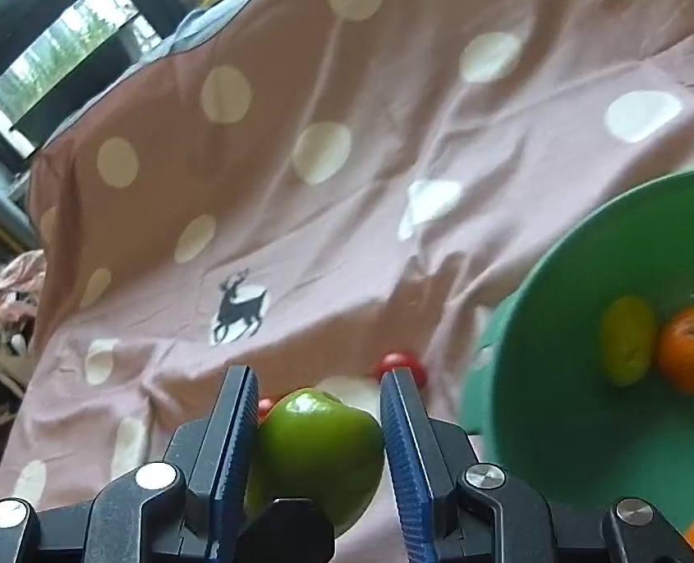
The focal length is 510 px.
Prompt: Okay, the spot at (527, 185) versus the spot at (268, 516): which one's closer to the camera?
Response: The spot at (268, 516).

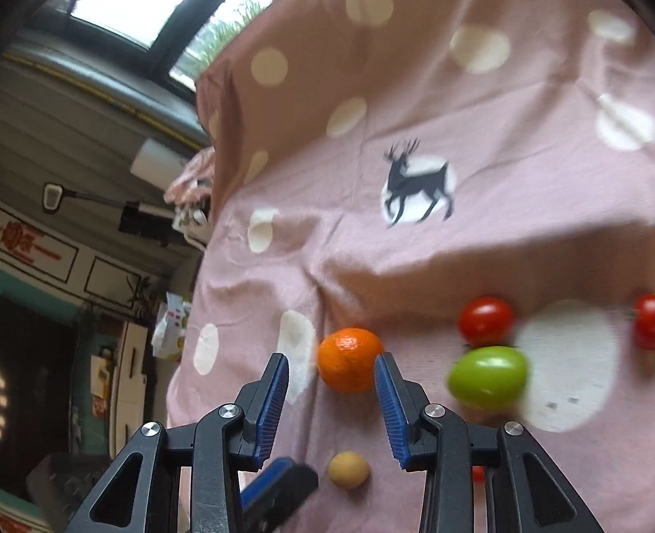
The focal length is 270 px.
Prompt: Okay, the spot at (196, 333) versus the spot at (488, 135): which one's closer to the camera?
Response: The spot at (488, 135).

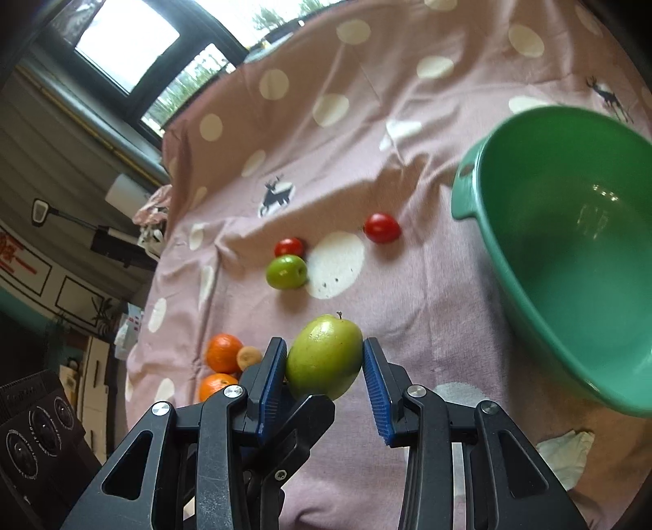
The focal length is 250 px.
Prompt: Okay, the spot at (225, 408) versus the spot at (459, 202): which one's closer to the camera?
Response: The spot at (225, 408).

